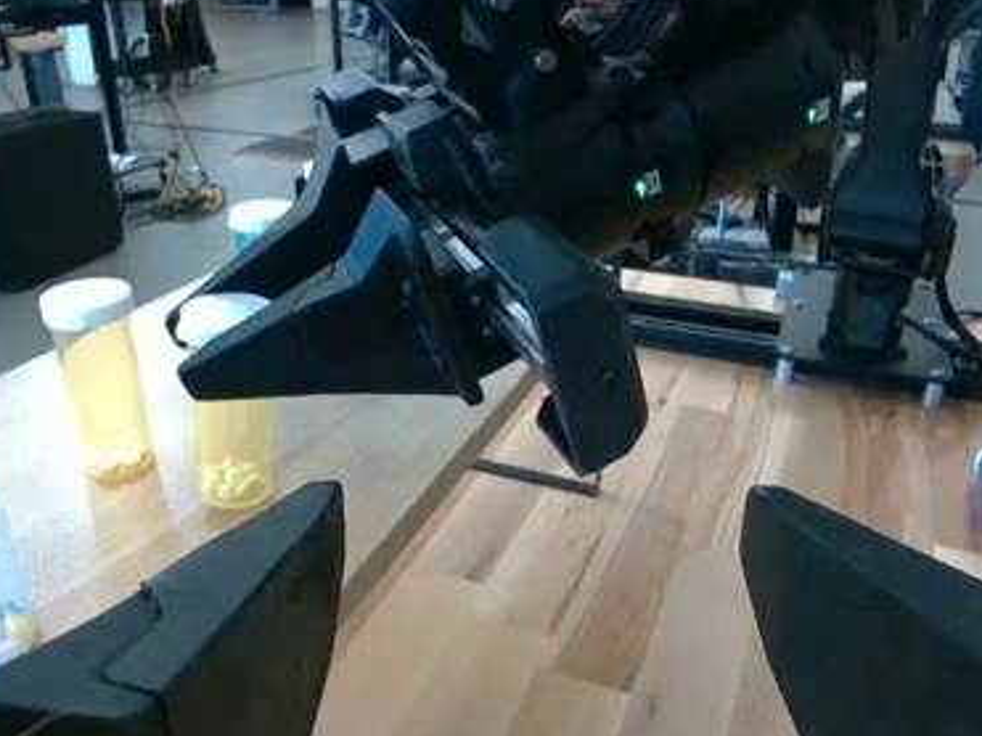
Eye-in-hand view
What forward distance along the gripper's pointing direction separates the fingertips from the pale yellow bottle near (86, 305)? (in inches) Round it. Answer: About 6 inches.
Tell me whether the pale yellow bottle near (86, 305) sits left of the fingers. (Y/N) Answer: Y.
